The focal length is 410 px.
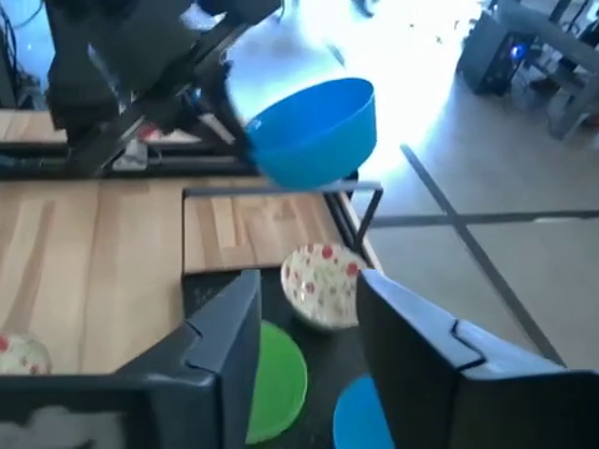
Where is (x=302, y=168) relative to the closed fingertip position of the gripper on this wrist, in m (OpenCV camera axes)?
(-0.003, -0.058, 0.181)

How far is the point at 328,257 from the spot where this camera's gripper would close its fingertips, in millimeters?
410

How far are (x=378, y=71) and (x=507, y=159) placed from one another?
4.150ft

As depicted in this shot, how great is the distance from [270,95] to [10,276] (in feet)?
7.93

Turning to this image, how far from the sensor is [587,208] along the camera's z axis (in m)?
2.41

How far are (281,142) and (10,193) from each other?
442 mm

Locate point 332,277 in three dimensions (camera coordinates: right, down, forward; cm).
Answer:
(4.1, 6.7, 51.6)

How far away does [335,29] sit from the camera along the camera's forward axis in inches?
151.98

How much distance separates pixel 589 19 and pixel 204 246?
152.42 inches

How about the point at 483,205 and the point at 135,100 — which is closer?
the point at 135,100

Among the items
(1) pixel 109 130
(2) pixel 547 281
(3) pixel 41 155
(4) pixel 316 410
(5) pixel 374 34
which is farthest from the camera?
(5) pixel 374 34

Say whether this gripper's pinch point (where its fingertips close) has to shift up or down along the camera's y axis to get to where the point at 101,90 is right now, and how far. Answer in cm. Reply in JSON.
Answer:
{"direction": "up", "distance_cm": 19.1}

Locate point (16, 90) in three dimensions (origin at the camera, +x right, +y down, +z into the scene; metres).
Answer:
(-1.059, -0.503, 1.454)

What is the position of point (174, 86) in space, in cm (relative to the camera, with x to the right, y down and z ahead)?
(-8.7, -9.6, 27.7)

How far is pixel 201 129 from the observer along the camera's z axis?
289 mm

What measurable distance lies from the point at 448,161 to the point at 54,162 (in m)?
2.32

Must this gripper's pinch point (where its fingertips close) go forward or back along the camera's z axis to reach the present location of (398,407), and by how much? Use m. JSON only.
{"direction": "back", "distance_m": 0.028}

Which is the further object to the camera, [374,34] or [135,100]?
[374,34]

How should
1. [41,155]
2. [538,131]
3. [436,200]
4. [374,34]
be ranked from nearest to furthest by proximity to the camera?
1. [41,155]
2. [436,200]
3. [538,131]
4. [374,34]

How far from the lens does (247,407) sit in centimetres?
8.6

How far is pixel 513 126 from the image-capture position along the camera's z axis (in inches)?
119.68

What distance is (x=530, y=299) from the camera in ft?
5.89

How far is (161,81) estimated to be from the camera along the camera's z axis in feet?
0.89

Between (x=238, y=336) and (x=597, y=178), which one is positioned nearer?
(x=238, y=336)

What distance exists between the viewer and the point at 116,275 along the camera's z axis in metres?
0.49

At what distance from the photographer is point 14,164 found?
22.28 inches

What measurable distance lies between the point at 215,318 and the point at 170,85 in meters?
0.24
